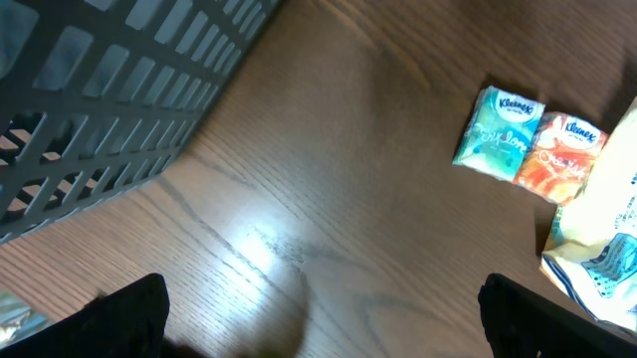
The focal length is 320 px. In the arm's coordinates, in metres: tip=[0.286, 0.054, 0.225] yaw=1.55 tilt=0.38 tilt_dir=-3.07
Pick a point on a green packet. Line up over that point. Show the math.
Green packet: at (23, 322)
Spot straight below the gripper: (327, 195)
Error right in the picture: about -0.335 m
Error up in the picture: about -0.148 m
Picture right, in the arm's axes = (cos(yaw), sin(yaw)) = (cos(1.55), sin(1.55)) = (0.021, 1.000)
Picture up, in the arm's axes = (-sin(yaw), cos(yaw)) = (-1.000, 0.021)
Move = error right * picture right + error up * picture up = -0.335 * (0.021, 1.000) + (-0.148) * (-1.000, 0.021) = (0.141, -0.338) m
Goal = tip + move = (0.286, 0.054) + (0.141, -0.338) = (0.427, -0.284) m
Length of the move = sqrt(0.141^2 + (-0.338)^2) = 0.366 m
Already lined up (within 0.02 m)? 0.366 >= 0.02, so no
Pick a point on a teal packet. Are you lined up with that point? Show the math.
Teal packet: at (508, 114)
Spot straight below the gripper: (327, 195)
Error right in the picture: about 0.157 m
Error up in the picture: about 0.078 m
Picture right, in the arm's axes = (cos(yaw), sin(yaw)) = (cos(1.55), sin(1.55)) = (0.021, 1.000)
Picture up, in the arm's axes = (-sin(yaw), cos(yaw)) = (-1.000, 0.021)
Move = error right * picture right + error up * picture up = 0.157 * (0.021, 1.000) + 0.078 * (-1.000, 0.021) = (-0.075, 0.159) m
Goal = tip + move = (0.286, 0.054) + (-0.075, 0.159) = (0.211, 0.213) m
Length of the move = sqrt((-0.075)^2 + 0.159^2) = 0.176 m
Lined up (within 0.02 m)? 0.176 >= 0.02, so no
